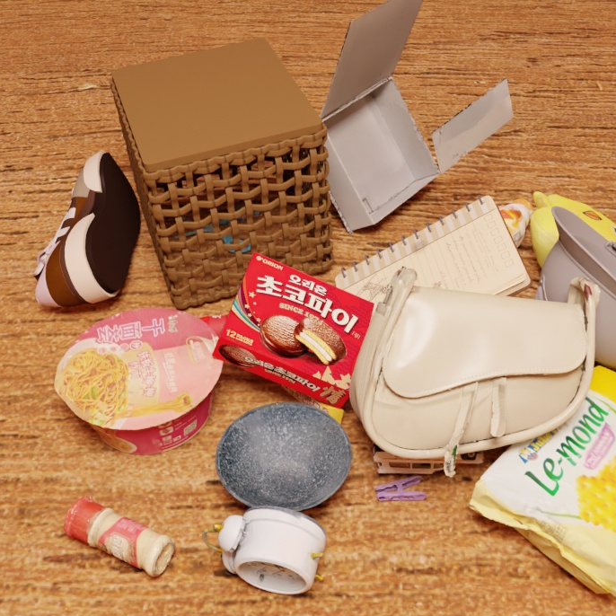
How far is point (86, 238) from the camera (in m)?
1.07
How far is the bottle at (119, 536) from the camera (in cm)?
80.1
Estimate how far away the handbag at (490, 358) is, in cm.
78.4
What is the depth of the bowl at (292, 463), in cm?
83.9
